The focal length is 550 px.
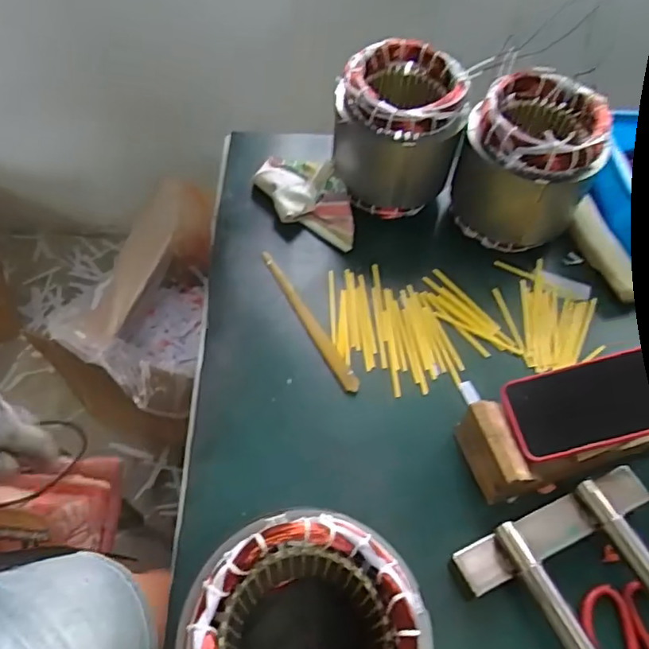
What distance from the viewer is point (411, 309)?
645mm

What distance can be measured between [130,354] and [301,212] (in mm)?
438

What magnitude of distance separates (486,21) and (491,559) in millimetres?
1161

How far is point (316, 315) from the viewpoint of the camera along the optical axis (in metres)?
0.65

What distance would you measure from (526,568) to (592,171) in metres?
0.41

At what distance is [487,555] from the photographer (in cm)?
48.4

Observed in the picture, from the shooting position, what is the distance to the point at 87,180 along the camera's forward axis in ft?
4.74

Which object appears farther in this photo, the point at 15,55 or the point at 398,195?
the point at 15,55

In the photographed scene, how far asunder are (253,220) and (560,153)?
36.9cm

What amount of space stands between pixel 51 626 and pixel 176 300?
88.6 centimetres

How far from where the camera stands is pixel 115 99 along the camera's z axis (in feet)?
4.34

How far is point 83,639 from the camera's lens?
0.46 m

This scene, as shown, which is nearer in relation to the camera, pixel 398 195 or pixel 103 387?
pixel 398 195

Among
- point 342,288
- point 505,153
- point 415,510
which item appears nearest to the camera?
point 415,510

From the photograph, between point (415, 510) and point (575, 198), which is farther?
point (575, 198)

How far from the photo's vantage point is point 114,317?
1.05 m

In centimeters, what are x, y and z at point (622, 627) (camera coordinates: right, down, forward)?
(25.5, 26.0, 47.3)

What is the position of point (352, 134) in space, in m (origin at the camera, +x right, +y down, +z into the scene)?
(0.033, -0.222, 0.645)

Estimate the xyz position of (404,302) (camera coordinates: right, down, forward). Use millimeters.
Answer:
(94, -26, 647)

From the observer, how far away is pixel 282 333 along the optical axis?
622mm

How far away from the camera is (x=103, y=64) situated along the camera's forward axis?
4.156 feet

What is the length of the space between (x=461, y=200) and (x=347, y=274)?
6.92 inches

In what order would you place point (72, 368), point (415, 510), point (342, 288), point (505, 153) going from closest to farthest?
point (415, 510) → point (505, 153) → point (342, 288) → point (72, 368)
